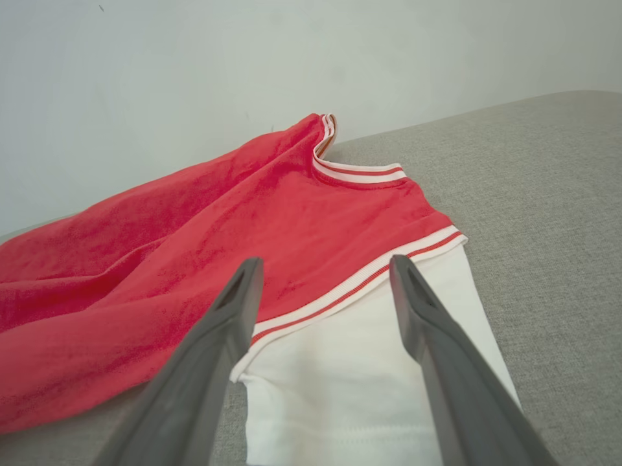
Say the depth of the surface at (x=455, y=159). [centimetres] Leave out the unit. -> 29
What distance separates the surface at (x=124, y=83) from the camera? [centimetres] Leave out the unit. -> 58
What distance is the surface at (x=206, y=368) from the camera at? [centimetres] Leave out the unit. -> 7
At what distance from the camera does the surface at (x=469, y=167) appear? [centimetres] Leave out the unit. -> 27
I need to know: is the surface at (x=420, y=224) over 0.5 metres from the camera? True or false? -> false
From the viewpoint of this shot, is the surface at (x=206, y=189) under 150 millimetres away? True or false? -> false
